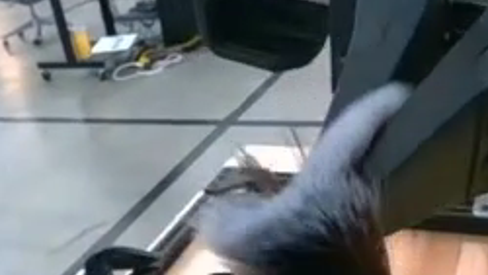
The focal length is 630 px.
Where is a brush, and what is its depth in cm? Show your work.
Position in the image: (295, 235)
Edges: (218, 254), (387, 261)
Size in the image = √((387 − 218)² + (261 − 254)²) = 169 px
True size ≈ 2.8 cm
Distance from the camera = focal length × true size ÷ size in the image = 630 × 2.8 ÷ 169 = 10.4 cm
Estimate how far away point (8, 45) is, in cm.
547.1
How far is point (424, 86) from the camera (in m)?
0.122
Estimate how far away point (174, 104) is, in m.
3.690
